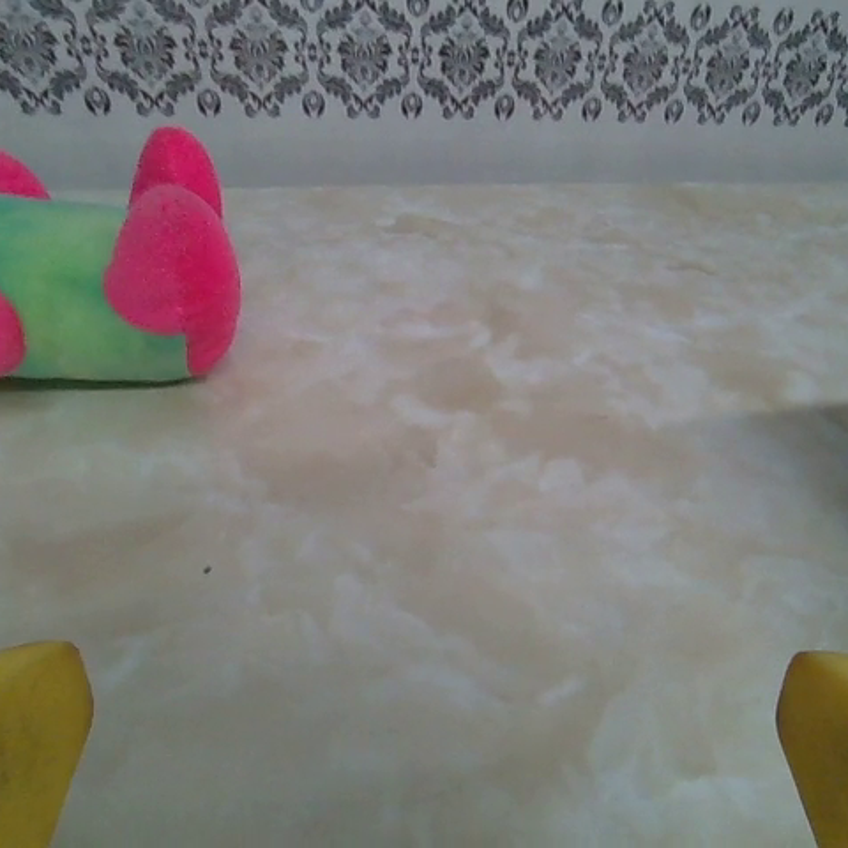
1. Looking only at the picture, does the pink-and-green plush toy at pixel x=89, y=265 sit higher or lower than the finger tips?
higher
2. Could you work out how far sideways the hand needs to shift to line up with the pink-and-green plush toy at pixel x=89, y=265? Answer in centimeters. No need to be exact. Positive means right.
-11
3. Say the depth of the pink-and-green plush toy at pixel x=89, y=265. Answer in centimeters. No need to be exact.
22
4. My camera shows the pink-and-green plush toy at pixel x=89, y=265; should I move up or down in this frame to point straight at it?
up
